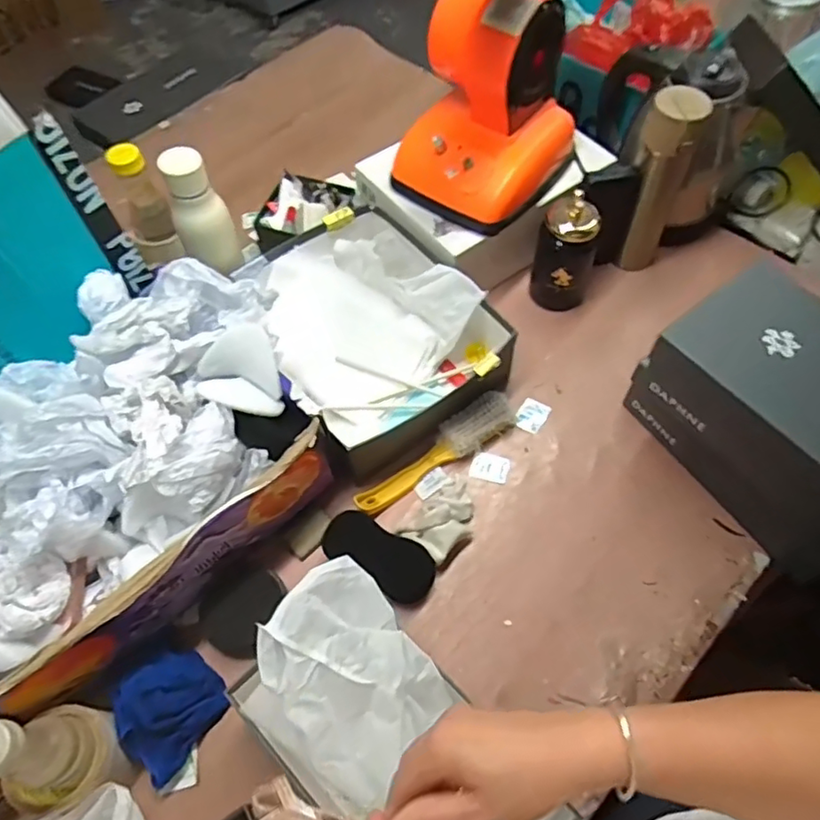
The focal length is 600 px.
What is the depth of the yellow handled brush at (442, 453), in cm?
73.5
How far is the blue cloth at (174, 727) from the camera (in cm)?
59.9
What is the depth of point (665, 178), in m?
0.760
